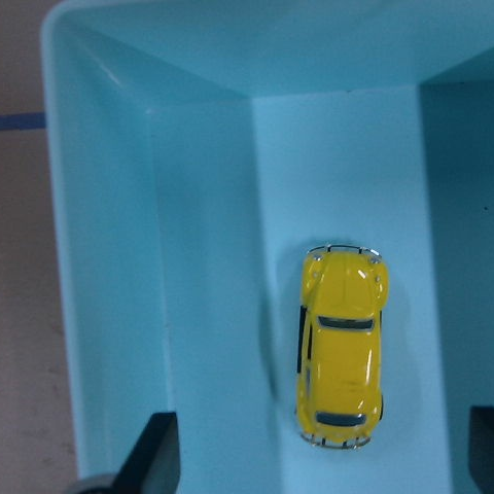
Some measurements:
How far to go forward till I'm level with the light-blue bin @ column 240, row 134? 133 millimeters
Is the tool tip left of the light-blue bin? No
Where does the yellow beetle car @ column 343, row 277 sit, left or right, with respect to the gripper? Right
Give the along-axis distance from the fingertip plane to the yellow beetle car. 97 millimeters
How much up-down offset separates the yellow beetle car from the TCP's approach line in the tool frame? Up 34 millimeters
